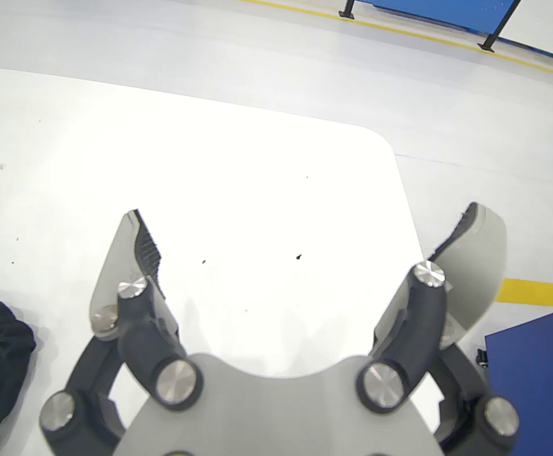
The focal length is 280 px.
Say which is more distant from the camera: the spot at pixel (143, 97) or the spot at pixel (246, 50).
The spot at pixel (246, 50) is further.

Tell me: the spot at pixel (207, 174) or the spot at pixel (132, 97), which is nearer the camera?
That's the spot at pixel (207, 174).

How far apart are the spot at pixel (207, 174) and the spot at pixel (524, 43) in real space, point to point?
The distance is about 3.62 m.

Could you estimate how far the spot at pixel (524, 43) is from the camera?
2.26 m or so.

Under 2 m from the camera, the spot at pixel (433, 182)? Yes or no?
yes

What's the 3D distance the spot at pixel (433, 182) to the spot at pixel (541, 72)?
Approximately 2.46 m.

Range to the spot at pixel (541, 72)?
Roughly 2.28 m.

